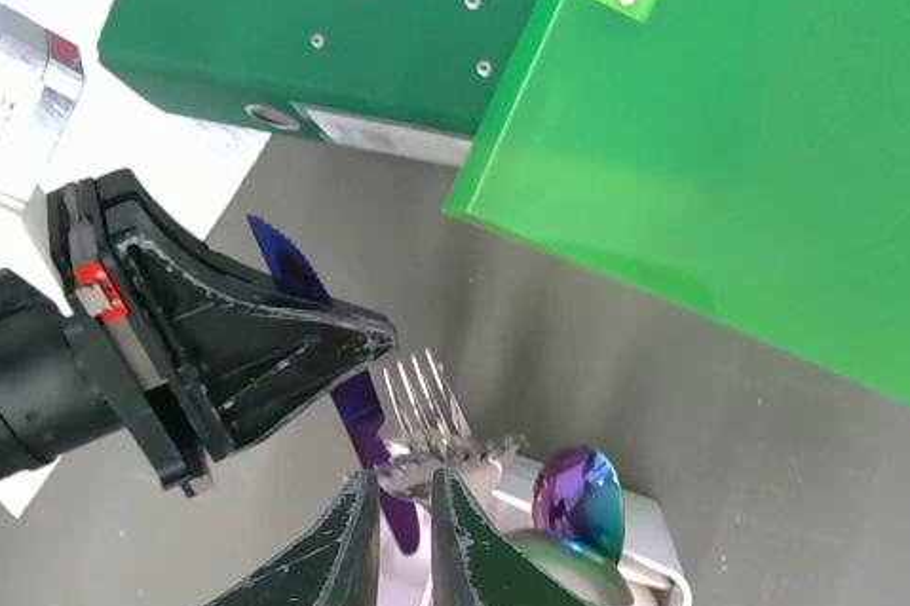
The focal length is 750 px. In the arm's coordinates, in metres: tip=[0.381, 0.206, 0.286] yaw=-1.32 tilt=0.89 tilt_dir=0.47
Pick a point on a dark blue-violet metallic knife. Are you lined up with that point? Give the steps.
Dark blue-violet metallic knife: pixel (358, 405)
Where the gripper would land if lowered vertically: (538, 415)
Error right in the image ≈ -0.066 m
Error up in the image ≈ 0.009 m
Image right, in the arm's axes = (cos(yaw), sin(yaw)) = (cos(-1.32), sin(-1.32)) = (0.248, -0.969)
Image up, in the arm's axes = (-sin(yaw), cos(yaw)) = (0.969, 0.248)
Move = error right × image right + error up × image up = -0.066 × (0.248, -0.969) + 0.009 × (0.969, 0.248) = (-0.008, 0.066) m
New position = tip + move = (0.381, 0.206) + (-0.008, 0.066) = (0.373, 0.272) m
Distance to move = √((-0.008)² + 0.066²) = 0.066 m
Lined up (within 0.02 m)? 0.066 ≥ 0.02, so no
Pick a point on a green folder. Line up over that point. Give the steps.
Green folder: pixel (762, 120)
Where the gripper would land if lowered vertically: (538, 415)
Error right in the image ≈ 0.100 m
Error up in the image ≈ 0.127 m
Image right, in the arm's axes = (cos(yaw), sin(yaw)) = (cos(-1.32), sin(-1.32)) = (0.248, -0.969)
Image up, in the arm's axes = (-sin(yaw), cos(yaw)) = (0.969, 0.248)
Move = error right × image right + error up × image up = 0.100 × (0.248, -0.969) + 0.127 × (0.969, 0.248) = (0.148, -0.065) m
New position = tip + move = (0.381, 0.206) + (0.148, -0.065) = (0.529, 0.141) m
Distance to move = √(0.148² + (-0.065)²) = 0.162 m
Lined up before moving (within 0.02 m)? 0.162 ≥ 0.02, so no
